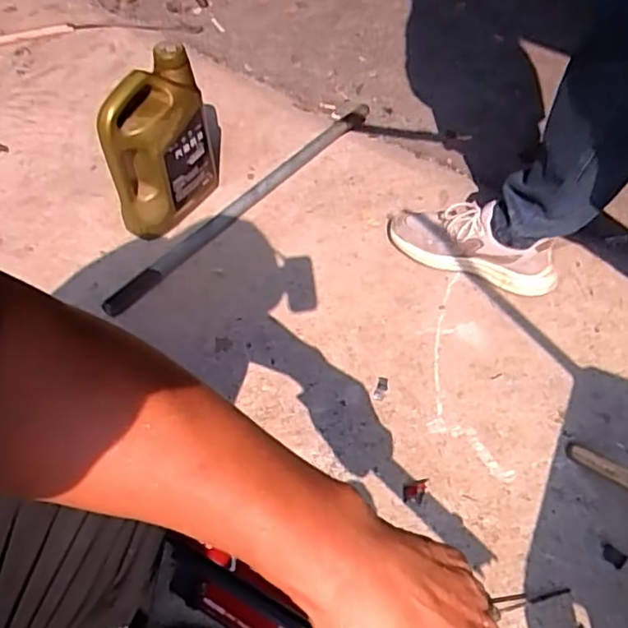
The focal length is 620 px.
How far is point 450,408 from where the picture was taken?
0.874 metres

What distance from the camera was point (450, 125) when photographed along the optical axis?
1400mm

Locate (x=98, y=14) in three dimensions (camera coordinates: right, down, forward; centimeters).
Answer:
(-50.8, -70.5, 145.0)

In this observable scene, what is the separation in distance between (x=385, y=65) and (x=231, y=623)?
4.184 ft

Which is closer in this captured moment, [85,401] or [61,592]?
[85,401]

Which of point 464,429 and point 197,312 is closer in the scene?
point 464,429

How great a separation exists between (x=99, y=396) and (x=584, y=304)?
2.851 feet

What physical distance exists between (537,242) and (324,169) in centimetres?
43.0

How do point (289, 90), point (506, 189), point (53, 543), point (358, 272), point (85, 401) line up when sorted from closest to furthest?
point (85, 401) → point (53, 543) → point (506, 189) → point (358, 272) → point (289, 90)

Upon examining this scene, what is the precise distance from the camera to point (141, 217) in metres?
1.037

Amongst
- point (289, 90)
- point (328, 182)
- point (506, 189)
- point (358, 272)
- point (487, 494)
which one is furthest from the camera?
point (289, 90)

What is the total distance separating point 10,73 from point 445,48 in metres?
1.018

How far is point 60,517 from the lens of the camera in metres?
0.352

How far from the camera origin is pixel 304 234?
3.534ft

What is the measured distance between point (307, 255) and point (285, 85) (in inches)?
20.74

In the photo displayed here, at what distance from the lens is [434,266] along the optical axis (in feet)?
3.343

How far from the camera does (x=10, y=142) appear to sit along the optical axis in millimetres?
1188

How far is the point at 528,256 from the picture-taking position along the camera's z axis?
0.959 m

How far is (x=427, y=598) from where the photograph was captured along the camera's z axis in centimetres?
30.5

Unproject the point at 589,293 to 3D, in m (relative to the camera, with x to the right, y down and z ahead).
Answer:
(0.444, -0.034, 0.991)

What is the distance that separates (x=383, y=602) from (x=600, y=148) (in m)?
0.687

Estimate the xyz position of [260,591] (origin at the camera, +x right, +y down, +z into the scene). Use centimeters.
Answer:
(-6.1, 31.7, 70.5)

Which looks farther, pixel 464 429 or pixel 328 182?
pixel 328 182
